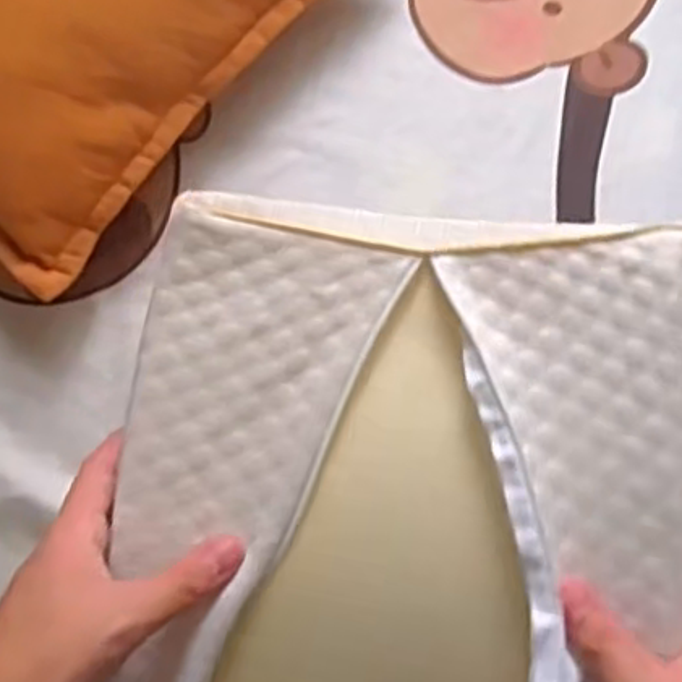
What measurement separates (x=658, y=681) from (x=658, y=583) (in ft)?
0.124

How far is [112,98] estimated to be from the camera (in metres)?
0.629

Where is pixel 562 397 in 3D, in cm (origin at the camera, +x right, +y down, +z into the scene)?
(10.1, 2.5, 45.0)

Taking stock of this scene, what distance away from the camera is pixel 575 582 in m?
0.446

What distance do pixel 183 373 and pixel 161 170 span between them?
0.236 metres

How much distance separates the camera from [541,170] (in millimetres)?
674

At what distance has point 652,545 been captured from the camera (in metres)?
0.442

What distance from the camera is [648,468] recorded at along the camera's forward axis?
436mm

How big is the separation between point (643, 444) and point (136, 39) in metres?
0.400

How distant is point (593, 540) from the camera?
0.449 meters

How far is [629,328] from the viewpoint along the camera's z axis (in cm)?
43.7

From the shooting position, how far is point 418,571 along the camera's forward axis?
48.8 centimetres

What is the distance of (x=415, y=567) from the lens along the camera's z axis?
488 millimetres

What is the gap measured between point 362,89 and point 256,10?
9.6 centimetres

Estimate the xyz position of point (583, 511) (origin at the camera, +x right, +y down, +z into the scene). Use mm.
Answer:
(109, 73, 449)

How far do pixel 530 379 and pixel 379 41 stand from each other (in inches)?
13.30

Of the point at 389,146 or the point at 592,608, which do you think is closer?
the point at 592,608

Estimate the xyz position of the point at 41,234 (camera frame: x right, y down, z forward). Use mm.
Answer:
(-184, -70, 638)

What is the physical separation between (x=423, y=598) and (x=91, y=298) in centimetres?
31.6
